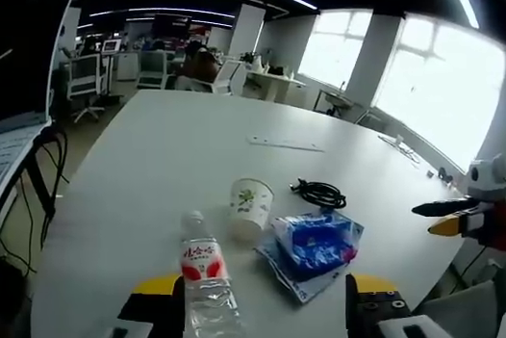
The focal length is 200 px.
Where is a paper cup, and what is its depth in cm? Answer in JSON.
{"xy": [250, 204], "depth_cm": 29.0}
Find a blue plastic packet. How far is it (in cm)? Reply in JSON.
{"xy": [314, 248], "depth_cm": 29.3}
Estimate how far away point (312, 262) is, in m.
0.269
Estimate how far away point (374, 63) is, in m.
2.370
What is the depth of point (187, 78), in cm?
213.4
